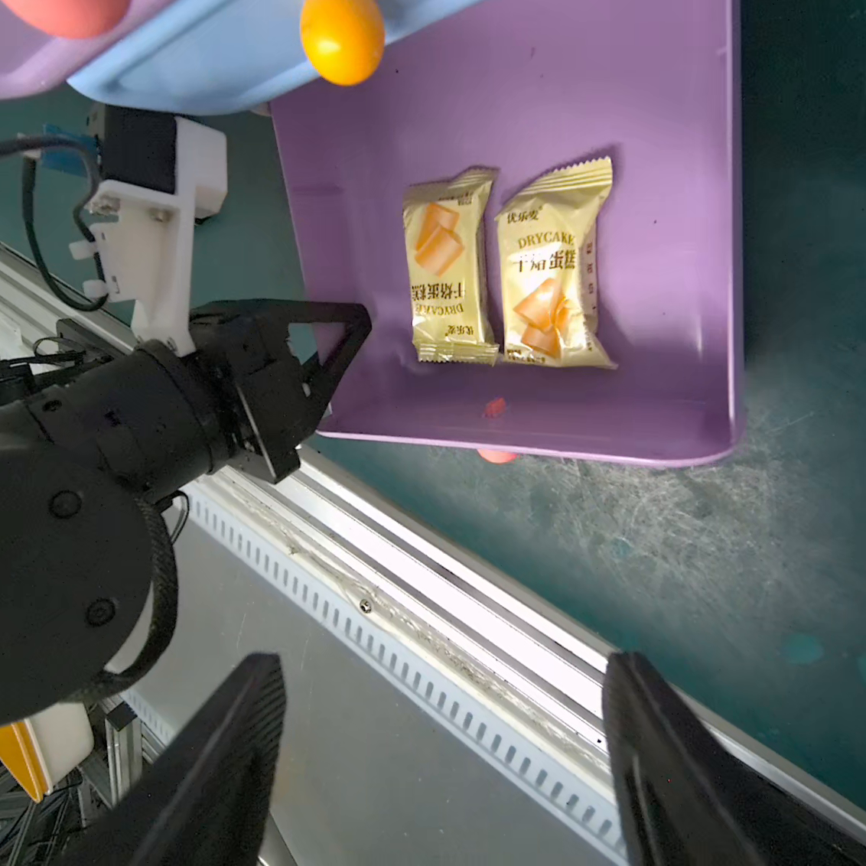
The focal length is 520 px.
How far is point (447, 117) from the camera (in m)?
0.257
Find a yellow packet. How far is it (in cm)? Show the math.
Position in the image: (549, 217)
Endpoints: (500, 265), (594, 263)
Span in the image = √((594 − 500)² + (265 − 263)²) = 94 px
True span ≈ 4.2 cm
Depth = focal length × true span ÷ span in the image = 520 × 4.2 ÷ 94 = 23.2 cm
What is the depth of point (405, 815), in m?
0.405
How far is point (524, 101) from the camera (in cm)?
23.7
